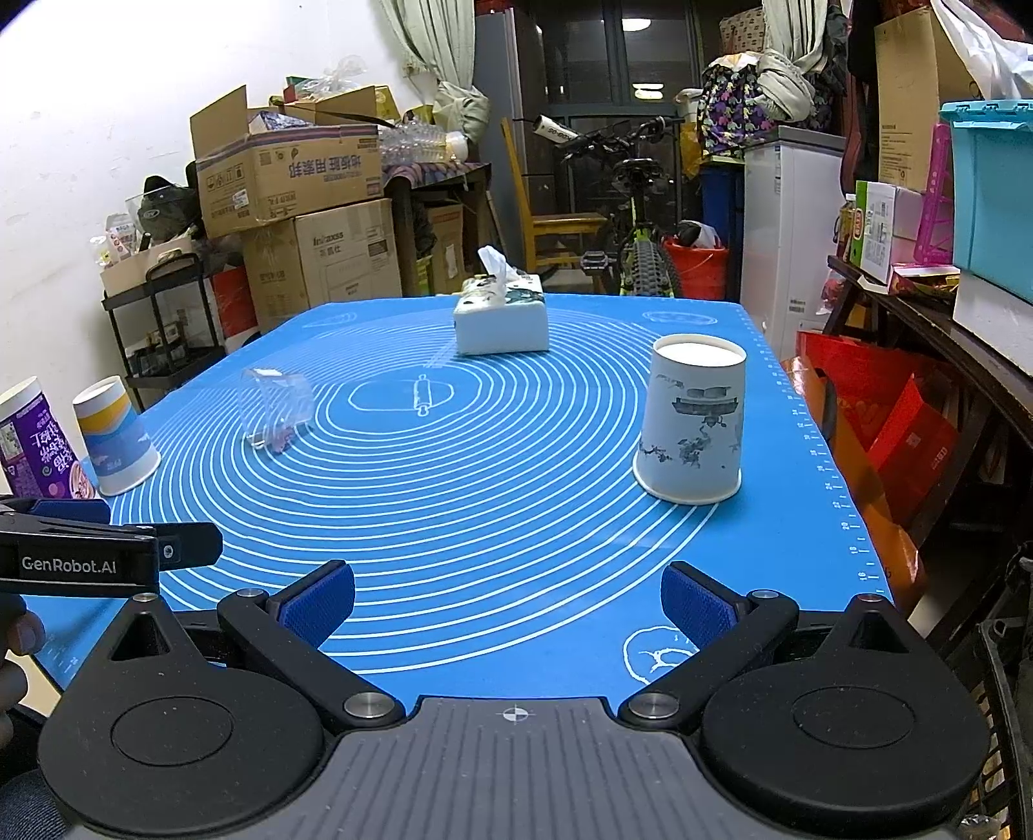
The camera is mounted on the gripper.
- I'd like to know the width of the white tissue box at x=500, y=316.
- Approximately 8.9 centimetres.
- Any idea how far the bicycle at x=640, y=273 is from the yellow-and-blue cup at x=123, y=456?
- Approximately 80.6 centimetres.
